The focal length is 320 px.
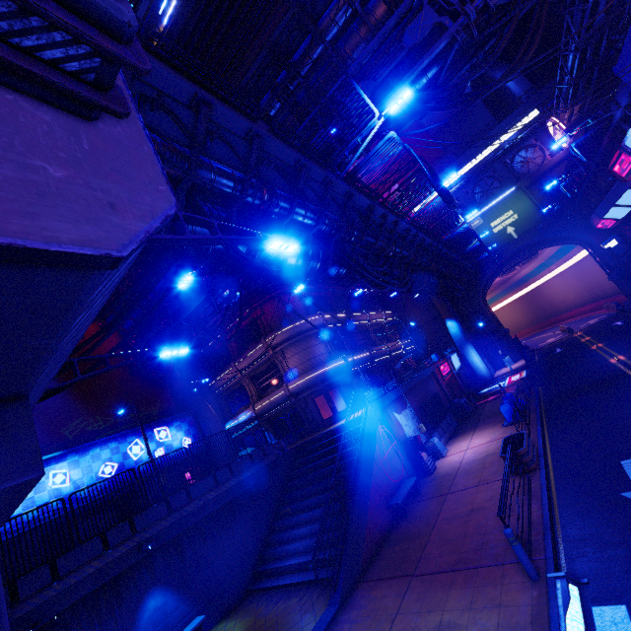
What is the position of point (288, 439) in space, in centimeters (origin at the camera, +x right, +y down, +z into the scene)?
(-249, 1135, 2894)

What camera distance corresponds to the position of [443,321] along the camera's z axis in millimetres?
44281

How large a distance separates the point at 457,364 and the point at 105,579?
33.3 meters

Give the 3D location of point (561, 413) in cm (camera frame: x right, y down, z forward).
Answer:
(1291, 515, 1656)

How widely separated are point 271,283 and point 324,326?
6.48 meters

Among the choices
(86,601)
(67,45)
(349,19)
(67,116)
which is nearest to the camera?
(67,45)

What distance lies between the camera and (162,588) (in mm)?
12125

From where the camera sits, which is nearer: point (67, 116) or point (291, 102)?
point (67, 116)

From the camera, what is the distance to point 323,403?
27625mm

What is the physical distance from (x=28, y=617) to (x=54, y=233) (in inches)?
552

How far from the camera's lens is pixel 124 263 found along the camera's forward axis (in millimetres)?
3148

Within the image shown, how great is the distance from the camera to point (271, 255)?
10023mm

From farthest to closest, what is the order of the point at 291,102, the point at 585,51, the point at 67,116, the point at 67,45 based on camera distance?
1. the point at 585,51
2. the point at 291,102
3. the point at 67,116
4. the point at 67,45

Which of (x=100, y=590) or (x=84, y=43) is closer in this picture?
(x=84, y=43)

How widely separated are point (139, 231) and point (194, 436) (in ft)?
77.3

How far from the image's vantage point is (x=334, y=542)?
12812 millimetres

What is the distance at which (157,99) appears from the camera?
6.12m

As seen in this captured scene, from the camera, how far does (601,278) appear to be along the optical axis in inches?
1688

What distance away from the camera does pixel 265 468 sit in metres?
18.1

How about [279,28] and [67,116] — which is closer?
[67,116]

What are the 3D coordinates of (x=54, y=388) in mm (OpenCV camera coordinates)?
(-4953, 1395, 5992)

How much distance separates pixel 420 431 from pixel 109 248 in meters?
20.5

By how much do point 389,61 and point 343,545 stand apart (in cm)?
1763
